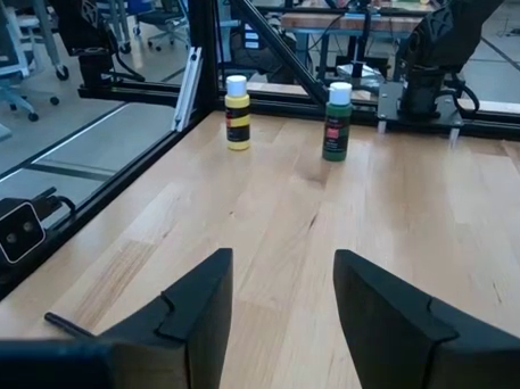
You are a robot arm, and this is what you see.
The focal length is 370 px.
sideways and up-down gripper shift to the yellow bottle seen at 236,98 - 35 mm to the left and 11 mm up
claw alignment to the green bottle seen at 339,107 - 98 mm to the right and 3 mm up
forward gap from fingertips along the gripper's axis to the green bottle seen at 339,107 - 385 mm
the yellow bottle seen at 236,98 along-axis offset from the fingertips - 419 mm
